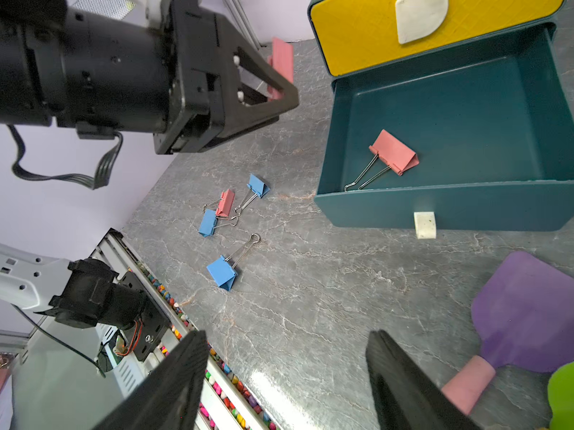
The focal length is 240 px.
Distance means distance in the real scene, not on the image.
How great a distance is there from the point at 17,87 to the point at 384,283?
329mm

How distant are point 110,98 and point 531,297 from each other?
0.351m

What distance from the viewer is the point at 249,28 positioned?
2.454 ft

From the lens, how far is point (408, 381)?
0.220 ft

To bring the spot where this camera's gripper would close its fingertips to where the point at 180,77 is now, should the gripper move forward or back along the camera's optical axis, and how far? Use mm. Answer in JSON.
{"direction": "forward", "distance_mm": 25}

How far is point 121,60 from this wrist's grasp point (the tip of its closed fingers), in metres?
0.150

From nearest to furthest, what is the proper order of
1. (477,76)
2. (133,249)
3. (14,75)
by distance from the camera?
(14,75) → (477,76) → (133,249)

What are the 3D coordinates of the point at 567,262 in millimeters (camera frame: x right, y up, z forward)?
(268, -42, 235)

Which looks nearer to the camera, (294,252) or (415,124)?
(415,124)

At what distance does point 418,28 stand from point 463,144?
0.464ft

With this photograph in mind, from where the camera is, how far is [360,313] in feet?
0.958

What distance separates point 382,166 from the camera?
12.78 inches

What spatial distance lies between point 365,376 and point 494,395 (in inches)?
4.25

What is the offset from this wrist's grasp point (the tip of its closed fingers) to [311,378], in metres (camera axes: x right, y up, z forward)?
(0.028, -0.127, 0.187)

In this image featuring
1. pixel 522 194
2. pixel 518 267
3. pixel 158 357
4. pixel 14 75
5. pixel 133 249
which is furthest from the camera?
pixel 133 249

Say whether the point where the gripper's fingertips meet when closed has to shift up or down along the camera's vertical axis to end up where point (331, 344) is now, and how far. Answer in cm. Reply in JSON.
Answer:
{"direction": "down", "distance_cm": 9.5}

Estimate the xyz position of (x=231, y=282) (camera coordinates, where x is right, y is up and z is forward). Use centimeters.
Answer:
(-8.8, -10.0, 38.8)

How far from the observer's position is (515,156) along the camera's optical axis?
10.21 inches

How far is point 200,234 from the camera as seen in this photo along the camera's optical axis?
47.8 cm

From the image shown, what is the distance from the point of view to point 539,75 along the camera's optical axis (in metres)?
0.235

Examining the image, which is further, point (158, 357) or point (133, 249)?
point (133, 249)

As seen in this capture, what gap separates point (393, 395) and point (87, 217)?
2.508ft

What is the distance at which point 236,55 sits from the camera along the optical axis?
148mm

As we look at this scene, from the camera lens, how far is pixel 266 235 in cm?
40.9

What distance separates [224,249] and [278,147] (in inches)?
8.82

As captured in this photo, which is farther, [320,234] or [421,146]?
[320,234]

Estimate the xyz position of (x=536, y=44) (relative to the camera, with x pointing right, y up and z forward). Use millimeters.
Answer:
(245, 155, 235)
